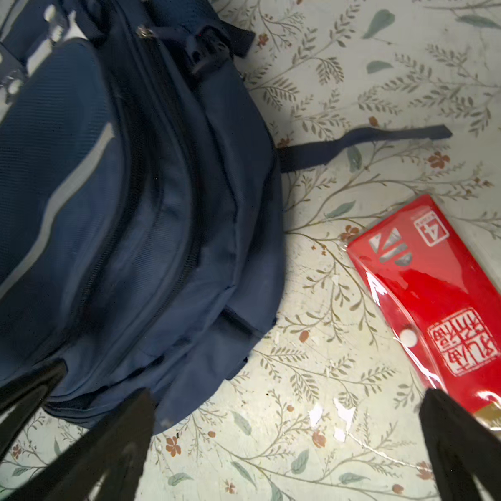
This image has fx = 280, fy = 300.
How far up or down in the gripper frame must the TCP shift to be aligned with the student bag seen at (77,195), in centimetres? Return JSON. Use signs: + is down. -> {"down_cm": -3.5}
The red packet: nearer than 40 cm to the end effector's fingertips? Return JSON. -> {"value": true}
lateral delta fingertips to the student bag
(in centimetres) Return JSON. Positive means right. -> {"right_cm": -12.8}
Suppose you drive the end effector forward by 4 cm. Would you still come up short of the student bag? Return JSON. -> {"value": true}
